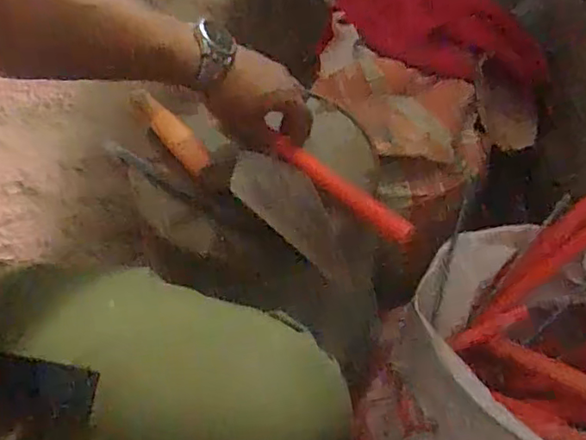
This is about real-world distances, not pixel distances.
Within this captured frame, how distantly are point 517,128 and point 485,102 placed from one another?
0.241 ft

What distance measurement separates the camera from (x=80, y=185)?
1064 millimetres

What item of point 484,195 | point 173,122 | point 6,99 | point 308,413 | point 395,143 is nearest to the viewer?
point 308,413

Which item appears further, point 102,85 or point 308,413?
point 102,85

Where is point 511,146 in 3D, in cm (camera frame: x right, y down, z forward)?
(39.1, -13.2, 100.5)

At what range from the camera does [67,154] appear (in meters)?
1.132

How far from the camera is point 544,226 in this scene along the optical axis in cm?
69.4

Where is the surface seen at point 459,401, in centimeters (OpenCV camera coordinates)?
(19.4, 21.1, 65.5)

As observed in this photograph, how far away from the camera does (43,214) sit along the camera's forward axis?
0.997 m

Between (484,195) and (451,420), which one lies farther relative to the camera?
(484,195)

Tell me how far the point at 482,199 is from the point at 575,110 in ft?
0.706

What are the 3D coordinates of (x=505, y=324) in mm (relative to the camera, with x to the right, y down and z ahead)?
(262, 129, 692)

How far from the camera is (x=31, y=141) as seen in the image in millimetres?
1147

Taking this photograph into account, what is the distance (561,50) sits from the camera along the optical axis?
37.95 inches

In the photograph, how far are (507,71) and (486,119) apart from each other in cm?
8.9

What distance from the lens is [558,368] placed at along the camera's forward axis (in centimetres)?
65.2

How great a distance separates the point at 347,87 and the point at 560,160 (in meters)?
0.411

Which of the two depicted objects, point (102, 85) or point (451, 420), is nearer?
point (451, 420)

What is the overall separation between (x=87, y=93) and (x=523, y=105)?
89.3cm

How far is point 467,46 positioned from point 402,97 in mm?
224

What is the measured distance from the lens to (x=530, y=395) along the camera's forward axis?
2.145ft

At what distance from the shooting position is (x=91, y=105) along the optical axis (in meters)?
1.239

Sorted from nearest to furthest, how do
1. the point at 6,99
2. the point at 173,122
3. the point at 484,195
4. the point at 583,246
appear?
the point at 173,122 < the point at 583,246 < the point at 484,195 < the point at 6,99
